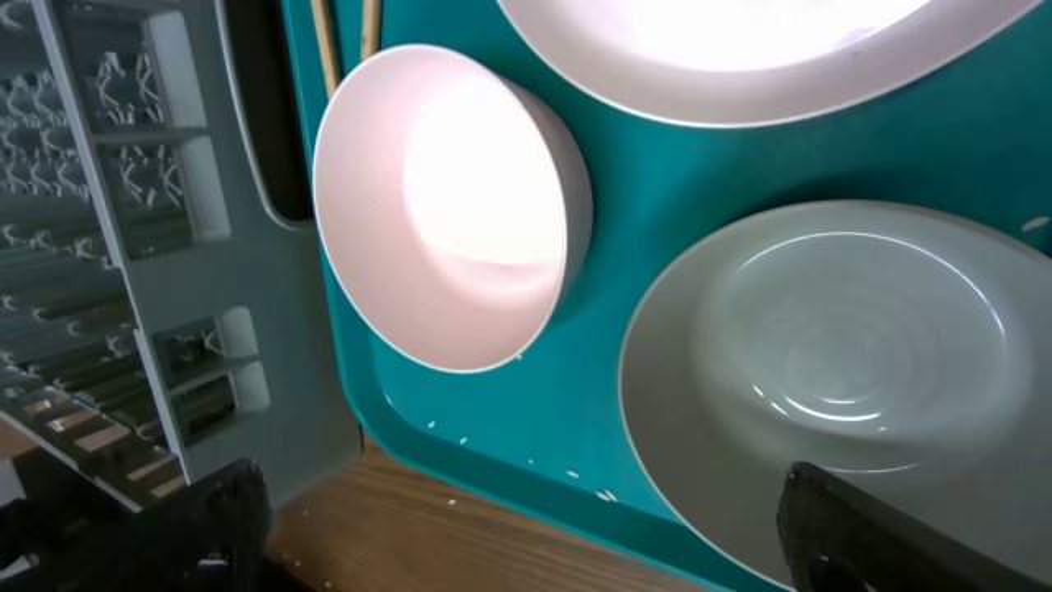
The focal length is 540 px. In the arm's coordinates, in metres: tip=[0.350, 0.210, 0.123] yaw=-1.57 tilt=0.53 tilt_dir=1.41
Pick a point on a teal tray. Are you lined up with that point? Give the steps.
Teal tray: at (941, 147)
Spot straight below the gripper: (668, 320)
Error right in the picture ≈ 0.062 m
Error up in the picture ≈ 0.054 m
Picture right, in the arm's axes = (cos(yaw), sin(yaw)) = (cos(-1.57), sin(-1.57)) = (0.001, -1.000)
Picture up, in the arm's axes = (-sin(yaw), cos(yaw)) = (1.000, 0.001)
Move = error right * picture right + error up * picture up = 0.062 * (0.001, -1.000) + 0.054 * (1.000, 0.001) = (0.054, -0.062) m
New position = tip + move = (0.350, 0.210) + (0.054, -0.062) = (0.404, 0.148) m
Distance to move = sqrt(0.054^2 + (-0.062)^2) = 0.082 m
Lined up (within 0.02 m)? 0.082 >= 0.02, so no
